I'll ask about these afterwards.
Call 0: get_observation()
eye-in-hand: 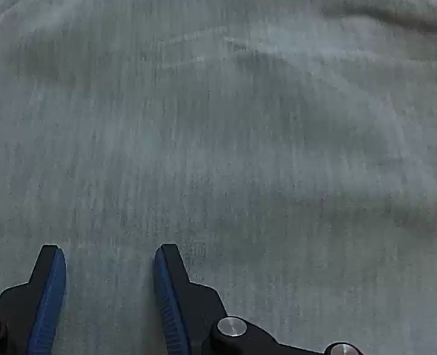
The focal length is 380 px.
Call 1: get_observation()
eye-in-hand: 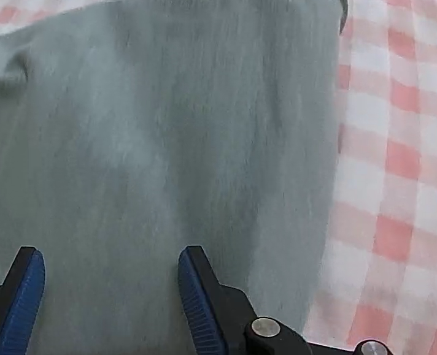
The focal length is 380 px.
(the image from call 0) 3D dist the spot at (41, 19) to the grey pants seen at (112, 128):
2.7 inches
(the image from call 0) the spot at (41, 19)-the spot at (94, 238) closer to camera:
the spot at (94, 238)
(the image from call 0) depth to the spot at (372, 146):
5.5 inches
